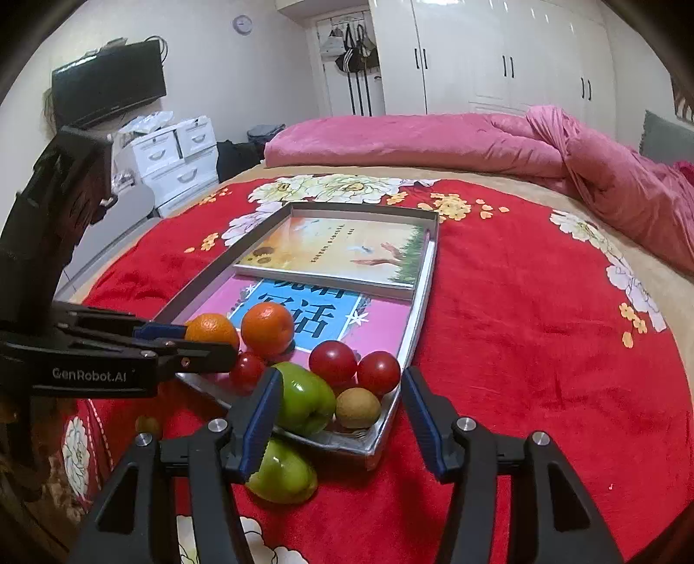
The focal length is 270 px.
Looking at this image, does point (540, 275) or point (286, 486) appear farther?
point (540, 275)

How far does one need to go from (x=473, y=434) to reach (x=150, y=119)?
1688 millimetres

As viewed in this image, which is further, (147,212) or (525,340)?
(147,212)

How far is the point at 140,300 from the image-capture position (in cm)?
30.8

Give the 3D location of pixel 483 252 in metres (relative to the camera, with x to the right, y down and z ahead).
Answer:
(0.159, -0.058, 0.270)

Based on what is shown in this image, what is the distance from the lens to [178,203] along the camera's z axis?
3.890 ft

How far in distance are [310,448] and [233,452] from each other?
0.08 meters

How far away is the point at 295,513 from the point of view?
11.8 cm

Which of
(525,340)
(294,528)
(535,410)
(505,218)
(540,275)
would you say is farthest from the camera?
(505,218)

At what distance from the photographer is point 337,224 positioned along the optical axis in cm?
35.3

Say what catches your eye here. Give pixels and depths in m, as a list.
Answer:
- smooth green pepper-shaped fruit (306, 397): 0.129 m

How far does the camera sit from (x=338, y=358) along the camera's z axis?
0.17 m

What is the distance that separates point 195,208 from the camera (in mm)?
536

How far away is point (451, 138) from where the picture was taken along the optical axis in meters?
0.56

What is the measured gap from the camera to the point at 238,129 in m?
1.81

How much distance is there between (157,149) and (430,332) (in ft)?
5.12

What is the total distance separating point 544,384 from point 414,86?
270.0 cm

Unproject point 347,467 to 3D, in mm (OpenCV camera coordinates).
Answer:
(2, 98, 137)
